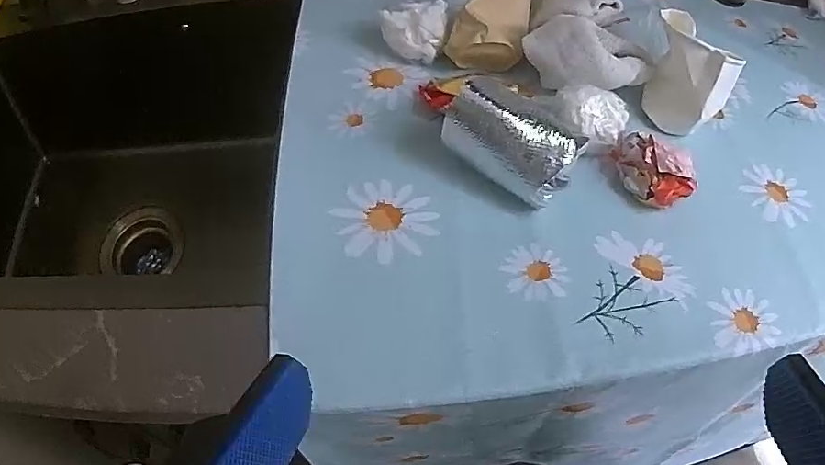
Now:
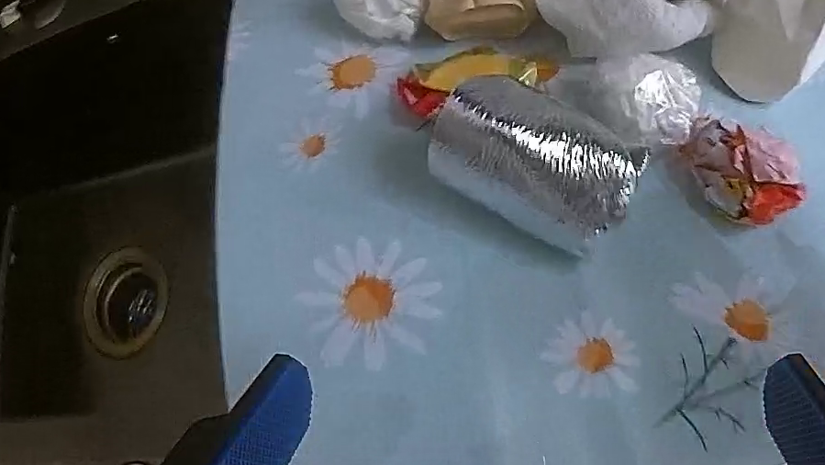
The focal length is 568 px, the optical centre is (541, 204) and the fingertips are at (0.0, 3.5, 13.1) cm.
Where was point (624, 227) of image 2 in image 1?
[566, 192]
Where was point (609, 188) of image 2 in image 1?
[556, 154]
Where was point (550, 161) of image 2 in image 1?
[521, 130]
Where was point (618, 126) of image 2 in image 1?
[569, 128]
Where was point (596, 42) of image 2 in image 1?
[560, 77]
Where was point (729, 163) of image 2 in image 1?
[641, 159]
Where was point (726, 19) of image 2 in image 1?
[654, 74]
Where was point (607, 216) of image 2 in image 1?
[554, 175]
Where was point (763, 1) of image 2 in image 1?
[678, 59]
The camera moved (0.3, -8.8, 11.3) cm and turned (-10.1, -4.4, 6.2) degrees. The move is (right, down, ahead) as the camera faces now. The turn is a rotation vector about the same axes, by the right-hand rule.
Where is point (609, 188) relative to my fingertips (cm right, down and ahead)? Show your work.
In image 1: (556, 154)
Lens distortion: small
Corrected for the turn = (556, 154) rotated by (10.1, 4.4, -6.2) degrees = (590, 46)
Shift in y = 46 - 188 = -142 px
Pixels from centre = 46 - 204 = -158 px
Depth = (focal length × move down - pixels from centre × move ahead) / shift = (568 × (-8.8) - (-158) × 11.3) / (-142) = (-4998.4 - (-1785.4)) / (-142) = -3213 / (-142) = 22.6 cm
Right of the camera = (x - centre x) × depth / focal length = (609 - 541) × 22.6 / 568 = 2.7 cm
Down from the camera = (y - centre y) × depth / focal length = (188 - 204) × 22.6 / 568 = -0.6 cm
Offset = (right, down, depth) - fingertips = (2.7, -0.6, 22.6) - (0.0, 3.5, 13.1) = (2.7, -4.1, 9.5) cm
Between the fingers? no
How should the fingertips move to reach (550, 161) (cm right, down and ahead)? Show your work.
In image 1: (521, 130)
Lens distortion: small
Corrected for the turn = (521, 130) rotated by (10.1, 4.4, -6.2) degrees = (551, 25)
Shift in y = 25 - 161 = -136 px
Pixels from centre = 25 - 204 = -179 px
Depth = (focal length × move down - pixels from centre × move ahead) / shift = (568 × (-8.8) - (-179) × 11.3) / (-136) = (-4998.4 - (-2022.7)) / (-136) = -2975.7 / (-136) = 21.9 cm
Right of the camera = (x - centre x) × depth / focal length = (550 - 541) × 21.9 / 568 = 0.3 cm
Down from the camera = (y - centre y) × depth / focal length = (161 - 204) × 21.9 / 568 = -1.7 cm
Offset = (right, down, depth) - fingertips = (0.3, -1.7, 21.9) - (0.0, 3.5, 13.1) = (0.3, -5.2, 8.8) cm
Between the fingers? no
